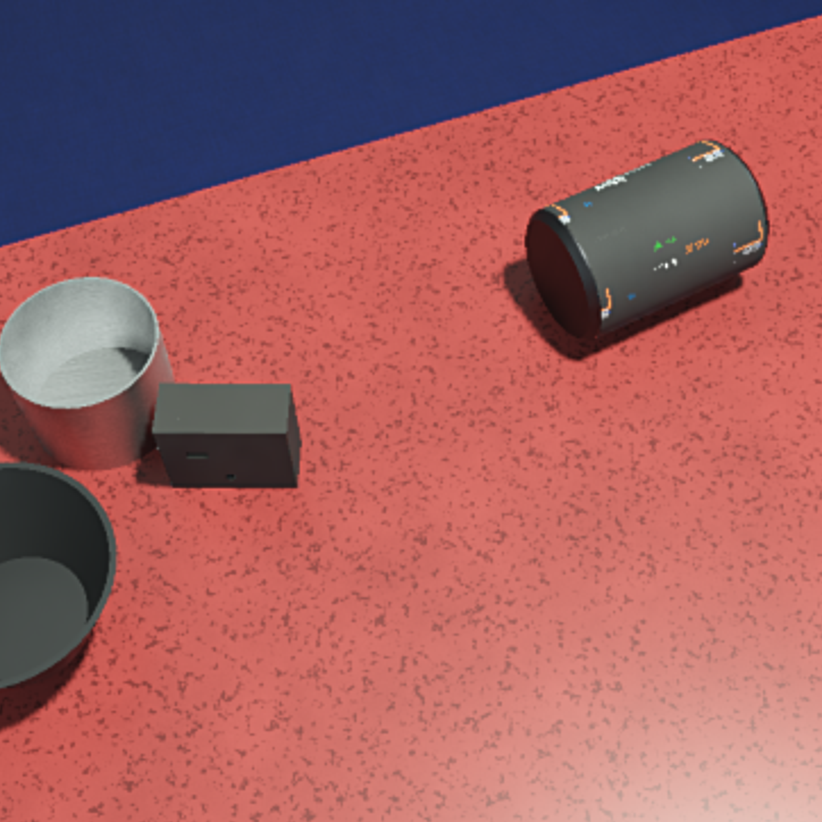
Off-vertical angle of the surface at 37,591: 90 deg
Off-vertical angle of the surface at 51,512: 24 deg
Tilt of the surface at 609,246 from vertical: 63 deg
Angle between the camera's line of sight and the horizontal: 57 deg
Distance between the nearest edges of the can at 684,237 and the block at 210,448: 0.154 meters
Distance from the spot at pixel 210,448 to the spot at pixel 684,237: 0.262 meters
